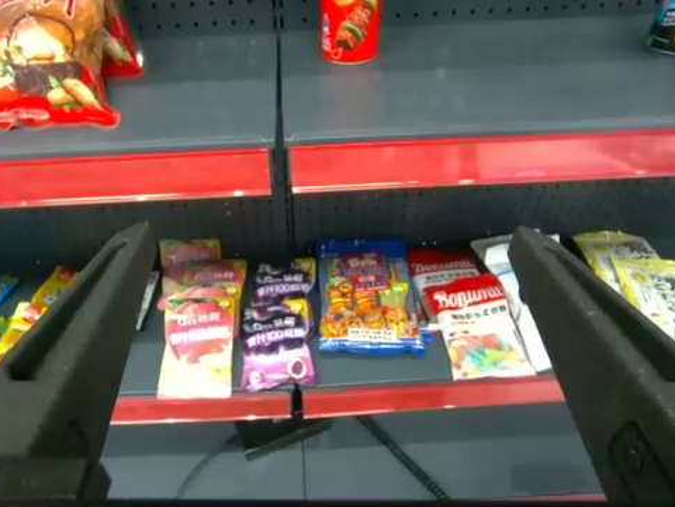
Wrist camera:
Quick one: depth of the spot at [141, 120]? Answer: Close to 0.424 m.
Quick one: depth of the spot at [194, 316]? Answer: Close to 0.714 m.
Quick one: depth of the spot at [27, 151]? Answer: Close to 0.378 m.
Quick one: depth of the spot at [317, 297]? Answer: Close to 0.779 m.
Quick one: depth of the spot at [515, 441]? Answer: Close to 1.021 m.
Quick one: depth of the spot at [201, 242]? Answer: Close to 0.838 m.
